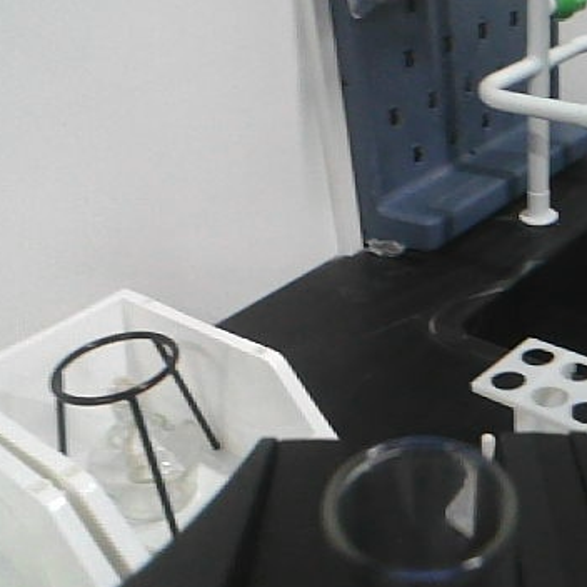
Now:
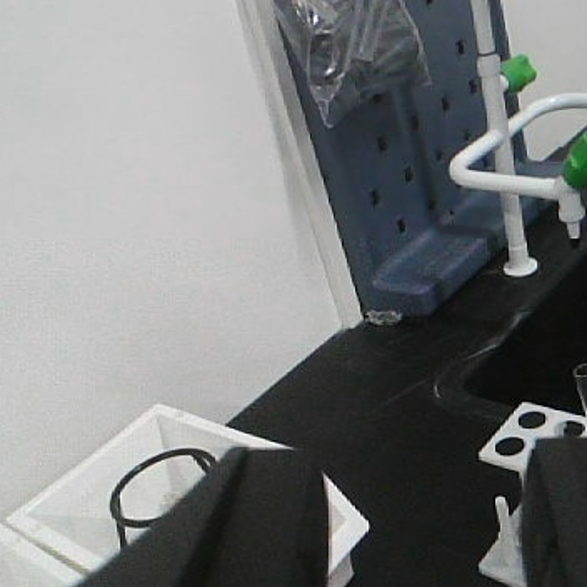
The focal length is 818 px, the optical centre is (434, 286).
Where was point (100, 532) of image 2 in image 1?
[42, 413]
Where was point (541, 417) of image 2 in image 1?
[548, 356]
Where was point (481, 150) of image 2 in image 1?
[516, 74]
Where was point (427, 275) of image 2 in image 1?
[439, 208]
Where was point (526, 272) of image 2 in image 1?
[543, 222]
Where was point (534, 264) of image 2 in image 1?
[554, 215]
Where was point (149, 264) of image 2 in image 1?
[137, 137]
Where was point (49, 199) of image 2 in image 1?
[32, 38]
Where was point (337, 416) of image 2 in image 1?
[322, 338]
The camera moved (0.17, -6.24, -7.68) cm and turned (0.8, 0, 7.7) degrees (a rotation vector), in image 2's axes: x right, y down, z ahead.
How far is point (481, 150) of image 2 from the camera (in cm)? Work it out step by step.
In image 1: (516, 74)
Lens distortion: small
Without the rotation = (516, 74) rotated by (-0.8, 0, -7.7) degrees = (487, 77)
Parallax in y = 77 - 150 = -73 px
Pixels from centre = 77 - 286 = -209 px
Depth = (focal length * move down - pixels from centre * move ahead) / parallax = (818 * (-6.24) - (-209) * (-7.68)) / (-73) = (-5104.32 - 1605.12) / (-73) = -6709.44 / (-73) = 91.9 cm
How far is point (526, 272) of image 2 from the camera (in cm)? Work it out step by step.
In image 1: (543, 222)
Lens distortion: small
Without the rotation = (543, 222) rotated by (-0.8, 0, -7.7) degrees = (534, 219)
Parallax in y = 219 - 272 = -53 px
Pixels from centre = 219 - 286 = -67 px
Depth = (focal length * move down - pixels from centre * move ahead) / parallax = (818 * (-6.24) - (-67) * (-7.68)) / (-53) = (-5104.32 - 514.56) / (-53) = -5618.88 / (-53) = 106.0 cm
